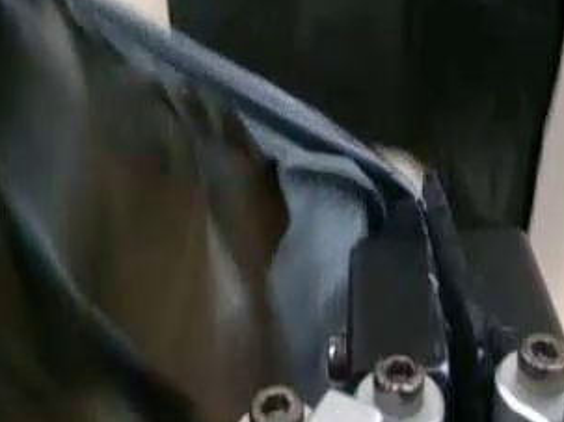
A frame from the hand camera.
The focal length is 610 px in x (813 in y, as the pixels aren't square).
From where the picture was taken, pixel (386, 86) is about four hundred ten millimetres away.
The distance between the lens and pixel (315, 75) is four hundred twenty-nine millimetres.
In terms of distance to the camera, between pixel (496, 149) and pixel (563, 281) the larger belongs to pixel (563, 281).
The camera is separated from pixel (263, 67) by four hundred thirty-three millimetres.
From where the picture was taken, pixel (228, 0) is about four hundred eighteen millimetres away.
A straight line from pixel (386, 86) to pixel (563, 281) would be one hundred sixty-one millimetres long.
Pixel (561, 125) has a depth from the camera of three hundred seventy-five millimetres.
